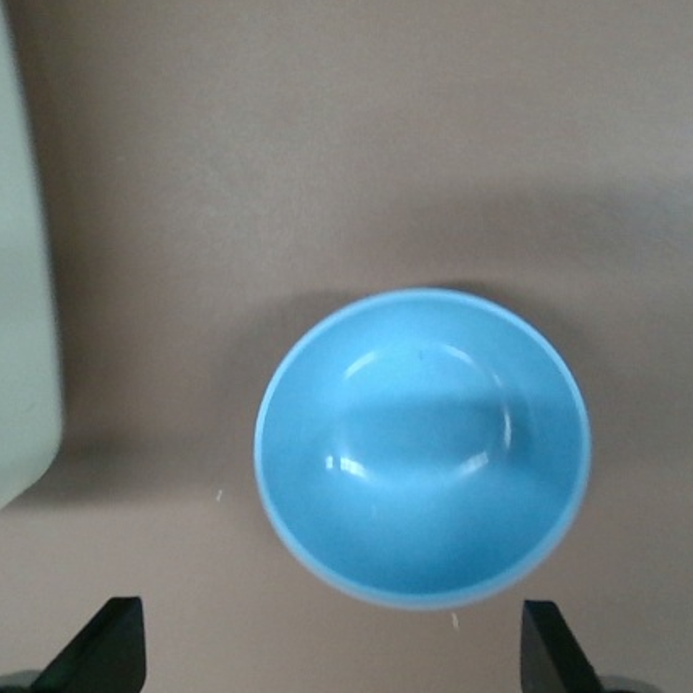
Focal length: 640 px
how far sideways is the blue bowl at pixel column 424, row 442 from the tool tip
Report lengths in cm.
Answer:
3.5 centimetres to the right, more or less.
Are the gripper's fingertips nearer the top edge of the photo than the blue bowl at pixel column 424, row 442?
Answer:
No.
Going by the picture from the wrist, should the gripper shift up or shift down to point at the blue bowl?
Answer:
In the picture, up.
